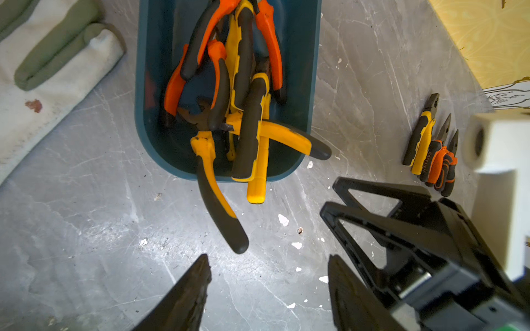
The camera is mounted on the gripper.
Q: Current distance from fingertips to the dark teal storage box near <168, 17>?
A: about 23.5 cm
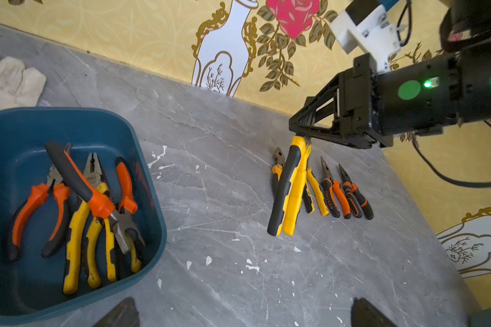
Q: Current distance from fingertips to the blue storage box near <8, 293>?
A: about 26.9 cm
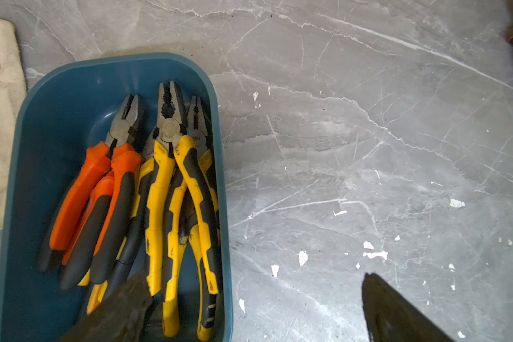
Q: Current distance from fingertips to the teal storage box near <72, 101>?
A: about 22.8 cm
